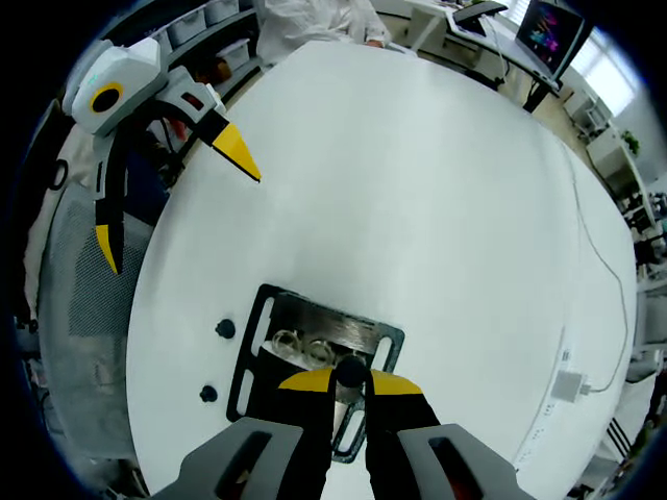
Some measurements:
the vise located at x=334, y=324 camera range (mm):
147
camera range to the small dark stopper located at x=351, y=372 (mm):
115
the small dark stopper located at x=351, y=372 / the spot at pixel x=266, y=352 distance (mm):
63
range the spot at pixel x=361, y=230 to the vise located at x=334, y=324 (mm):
95
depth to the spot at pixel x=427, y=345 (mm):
186
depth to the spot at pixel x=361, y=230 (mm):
204
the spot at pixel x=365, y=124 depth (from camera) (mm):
231
